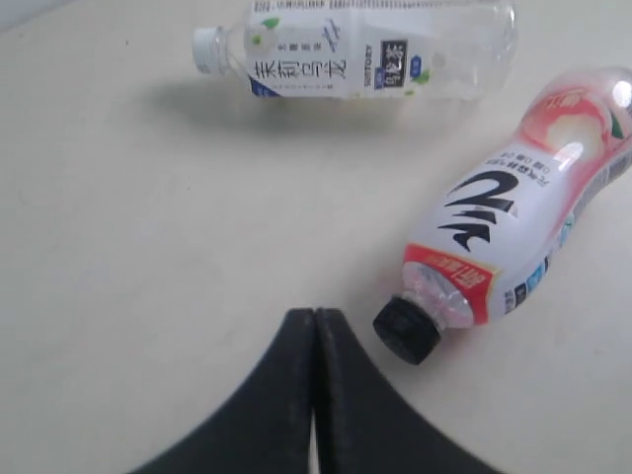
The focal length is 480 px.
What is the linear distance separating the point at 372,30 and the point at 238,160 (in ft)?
0.40

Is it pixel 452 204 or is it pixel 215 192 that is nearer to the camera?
pixel 452 204

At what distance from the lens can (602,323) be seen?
0.27 metres

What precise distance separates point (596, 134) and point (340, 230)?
15.0 cm

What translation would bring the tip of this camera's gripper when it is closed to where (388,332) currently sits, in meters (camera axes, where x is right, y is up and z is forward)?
(0.034, -0.024, 0.112)

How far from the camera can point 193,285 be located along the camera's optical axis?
0.965 ft

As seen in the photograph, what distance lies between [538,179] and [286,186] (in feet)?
0.50

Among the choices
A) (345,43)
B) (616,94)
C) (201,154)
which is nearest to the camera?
(616,94)

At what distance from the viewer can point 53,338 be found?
283mm

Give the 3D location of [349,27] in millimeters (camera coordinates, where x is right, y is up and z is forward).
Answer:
(21, 115, 301)

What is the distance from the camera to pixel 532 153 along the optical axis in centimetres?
25.5

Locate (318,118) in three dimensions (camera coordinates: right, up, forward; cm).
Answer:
(0.3, 7.0, 35.1)

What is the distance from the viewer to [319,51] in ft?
1.00

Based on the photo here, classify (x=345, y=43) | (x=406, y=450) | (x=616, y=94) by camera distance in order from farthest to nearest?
(x=345, y=43) → (x=616, y=94) → (x=406, y=450)

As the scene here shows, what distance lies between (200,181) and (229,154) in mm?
28

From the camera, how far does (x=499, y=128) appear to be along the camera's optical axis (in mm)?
339

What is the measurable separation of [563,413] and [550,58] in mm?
251

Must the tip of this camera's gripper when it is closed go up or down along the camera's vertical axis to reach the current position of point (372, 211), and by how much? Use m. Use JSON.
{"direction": "up", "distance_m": 0.034}

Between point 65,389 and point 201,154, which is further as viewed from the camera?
point 201,154

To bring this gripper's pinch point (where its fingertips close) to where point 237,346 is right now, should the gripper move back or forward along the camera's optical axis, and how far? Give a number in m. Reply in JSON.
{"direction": "forward", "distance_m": 0.156}

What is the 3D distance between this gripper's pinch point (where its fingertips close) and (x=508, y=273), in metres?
0.14

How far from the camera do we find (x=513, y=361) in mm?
265

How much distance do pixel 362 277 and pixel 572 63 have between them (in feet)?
0.76

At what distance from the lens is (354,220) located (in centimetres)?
31.0

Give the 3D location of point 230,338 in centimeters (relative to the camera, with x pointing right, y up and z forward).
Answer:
(-4.8, -7.0, 27.8)

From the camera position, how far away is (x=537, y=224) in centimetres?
23.4

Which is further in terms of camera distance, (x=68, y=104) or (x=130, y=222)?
(x=68, y=104)
